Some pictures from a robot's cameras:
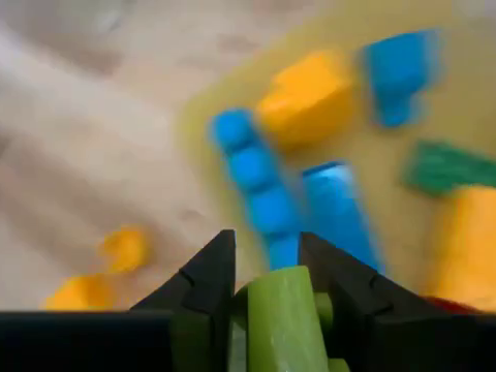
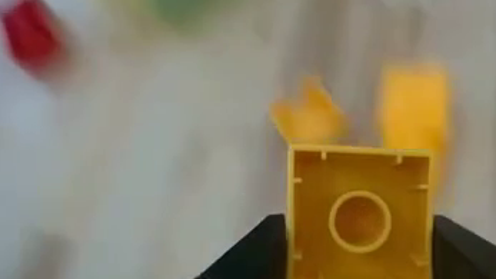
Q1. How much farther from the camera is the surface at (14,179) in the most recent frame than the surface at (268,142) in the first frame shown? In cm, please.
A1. 8.1

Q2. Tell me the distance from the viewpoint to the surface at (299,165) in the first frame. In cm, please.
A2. 26.6

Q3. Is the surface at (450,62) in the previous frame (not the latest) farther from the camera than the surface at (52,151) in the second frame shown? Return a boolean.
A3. False

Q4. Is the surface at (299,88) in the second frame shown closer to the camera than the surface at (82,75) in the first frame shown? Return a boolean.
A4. True

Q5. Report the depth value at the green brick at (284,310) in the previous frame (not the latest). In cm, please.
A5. 7.0

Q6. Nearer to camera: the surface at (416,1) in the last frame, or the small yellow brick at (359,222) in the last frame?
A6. small yellow brick at (359,222) in the last frame

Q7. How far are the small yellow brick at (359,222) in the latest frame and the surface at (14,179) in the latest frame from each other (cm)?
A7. 27.5

